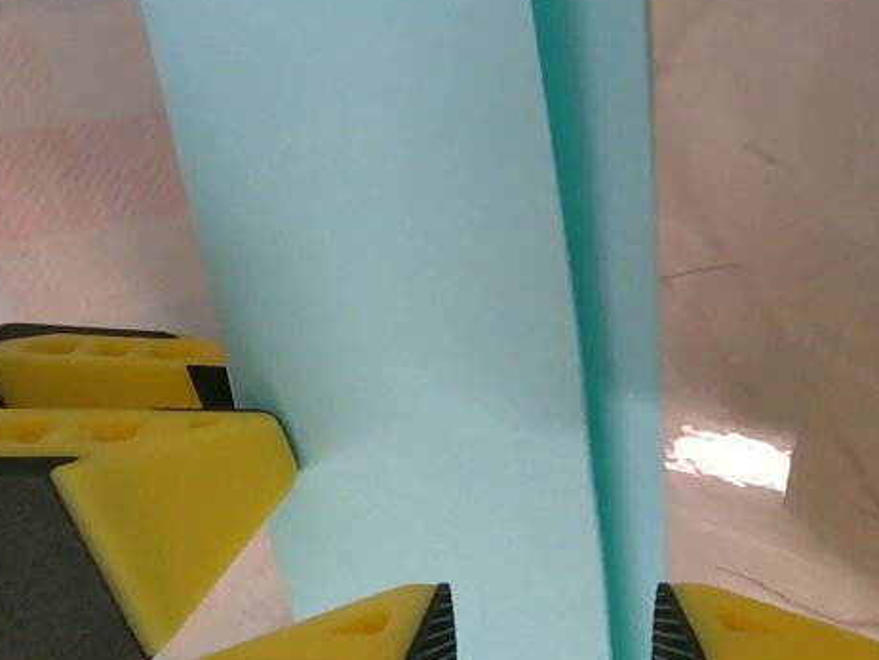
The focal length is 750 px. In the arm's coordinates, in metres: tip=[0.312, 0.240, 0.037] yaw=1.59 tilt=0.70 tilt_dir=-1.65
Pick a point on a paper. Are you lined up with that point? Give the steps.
Paper: at (341, 27)
Where the gripper would land, going straight down: (671, 516)
Error right in the picture ≈ -0.053 m
Error up in the picture ≈ 0.069 m
Picture right, in the arm's axes = (cos(yaw), sin(yaw)) = (cos(1.59), sin(1.59)) = (-0.019, 1.000)
Picture up, in the arm's axes = (-sin(yaw), cos(yaw)) = (-1.000, -0.019)
Move = error right * picture right + error up * picture up = -0.053 * (-0.019, 1.000) + 0.069 * (-1.000, -0.019) = (-0.068, -0.054) m
Target = tip + move = (0.312, 0.240) + (-0.068, -0.054) = (0.244, 0.186) m
Distance to move = sqrt((-0.068)^2 + (-0.054)^2) = 0.087 m
Lined up (within 0.02 m)? 0.087 >= 0.02, so no
